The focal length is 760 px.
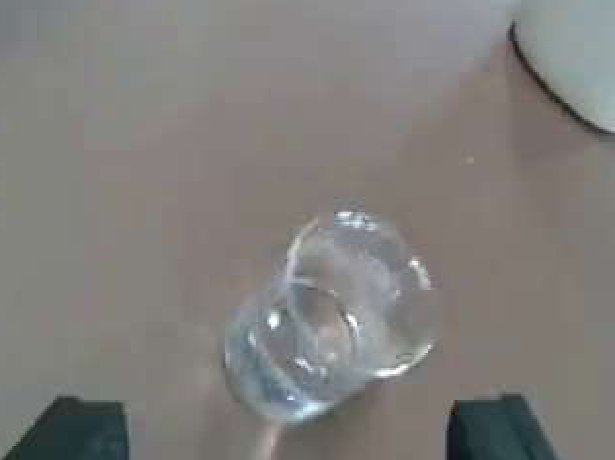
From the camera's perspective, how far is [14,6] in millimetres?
336

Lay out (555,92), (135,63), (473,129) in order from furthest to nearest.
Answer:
1. (555,92)
2. (473,129)
3. (135,63)

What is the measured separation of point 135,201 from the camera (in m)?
0.317

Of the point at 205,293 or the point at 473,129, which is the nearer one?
the point at 205,293

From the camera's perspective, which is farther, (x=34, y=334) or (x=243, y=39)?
(x=243, y=39)

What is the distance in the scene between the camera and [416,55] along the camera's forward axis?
44.1 centimetres

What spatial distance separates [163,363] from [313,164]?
12.6 centimetres

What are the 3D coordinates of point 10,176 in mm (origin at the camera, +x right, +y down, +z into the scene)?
(-116, -21, 299)

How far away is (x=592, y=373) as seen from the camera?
0.382m

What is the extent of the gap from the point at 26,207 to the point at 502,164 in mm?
259

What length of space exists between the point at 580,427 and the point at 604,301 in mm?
80

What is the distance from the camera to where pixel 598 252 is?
1.406ft

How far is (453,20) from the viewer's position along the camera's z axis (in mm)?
473

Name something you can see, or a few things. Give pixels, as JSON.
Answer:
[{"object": "measuring cup", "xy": [328, 316]}]

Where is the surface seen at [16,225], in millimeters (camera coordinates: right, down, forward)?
(-110, -2, 291)

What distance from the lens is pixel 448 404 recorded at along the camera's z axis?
0.337 m

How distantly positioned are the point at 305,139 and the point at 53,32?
12.6cm

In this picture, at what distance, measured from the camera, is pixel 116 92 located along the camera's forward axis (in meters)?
0.338
